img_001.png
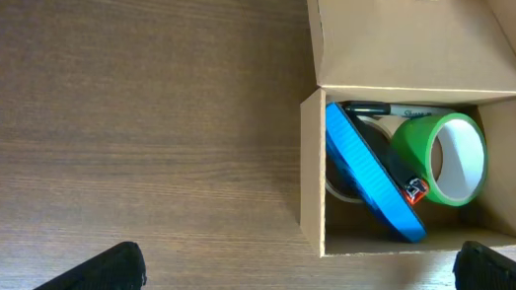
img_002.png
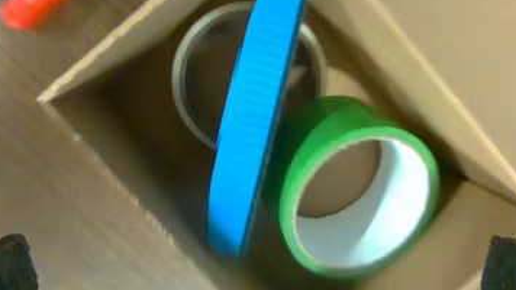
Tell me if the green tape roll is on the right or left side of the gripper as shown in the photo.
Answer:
Right.
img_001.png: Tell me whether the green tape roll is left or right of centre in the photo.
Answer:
Right.
